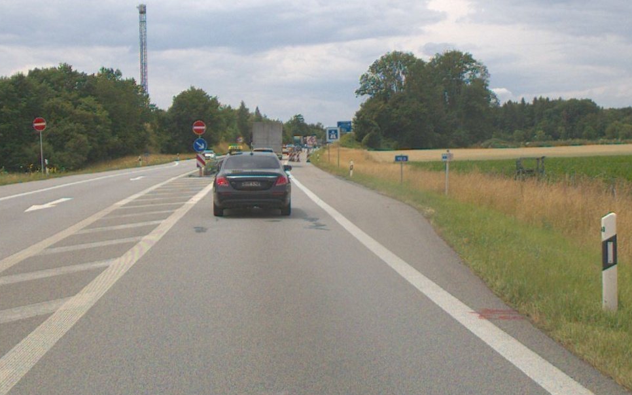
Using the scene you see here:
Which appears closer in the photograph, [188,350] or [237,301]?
[188,350]

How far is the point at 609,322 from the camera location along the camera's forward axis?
892cm

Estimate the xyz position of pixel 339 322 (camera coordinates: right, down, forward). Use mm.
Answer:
(201, 1057, 9477)

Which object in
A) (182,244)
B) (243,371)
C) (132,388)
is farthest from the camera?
(182,244)

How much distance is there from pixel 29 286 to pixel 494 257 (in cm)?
626

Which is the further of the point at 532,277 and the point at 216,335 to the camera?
the point at 532,277

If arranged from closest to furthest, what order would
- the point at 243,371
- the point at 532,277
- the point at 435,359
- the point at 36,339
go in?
the point at 243,371 → the point at 435,359 → the point at 36,339 → the point at 532,277

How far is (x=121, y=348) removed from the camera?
8.01m

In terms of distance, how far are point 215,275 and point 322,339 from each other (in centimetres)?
456

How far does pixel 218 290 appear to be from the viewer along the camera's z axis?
11505 mm

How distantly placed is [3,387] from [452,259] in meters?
9.23

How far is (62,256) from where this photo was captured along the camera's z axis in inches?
588

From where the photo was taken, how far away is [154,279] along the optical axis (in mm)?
12392

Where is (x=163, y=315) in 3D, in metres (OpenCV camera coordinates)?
(-1.41, 1.04, 9.76)

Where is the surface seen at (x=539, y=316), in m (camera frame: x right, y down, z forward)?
(2.08, 1.06, 10.07)

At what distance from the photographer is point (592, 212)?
73.8ft

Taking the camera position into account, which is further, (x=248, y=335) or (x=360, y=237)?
(x=360, y=237)

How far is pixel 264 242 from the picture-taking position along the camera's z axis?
17594 millimetres

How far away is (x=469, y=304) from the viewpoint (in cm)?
1069

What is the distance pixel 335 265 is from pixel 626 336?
6333 mm

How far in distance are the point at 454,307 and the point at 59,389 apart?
4.86 metres

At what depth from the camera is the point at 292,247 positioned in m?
16.6

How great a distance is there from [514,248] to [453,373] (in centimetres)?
747
